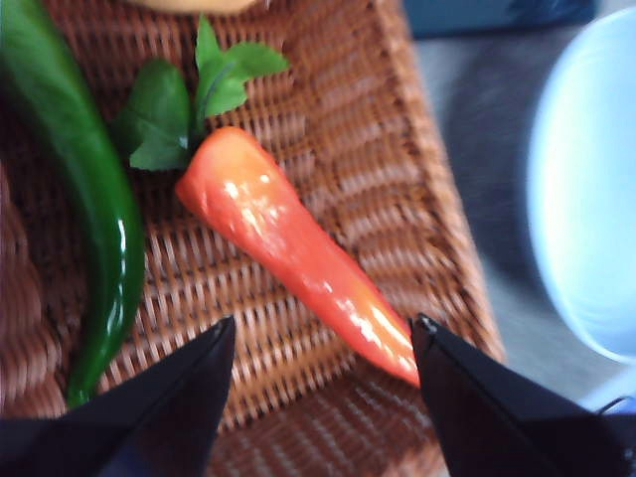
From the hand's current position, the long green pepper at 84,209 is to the left.
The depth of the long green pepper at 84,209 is 0.163 m.
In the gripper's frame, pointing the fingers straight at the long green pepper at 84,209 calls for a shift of 0.087 m to the left and 0.025 m up.
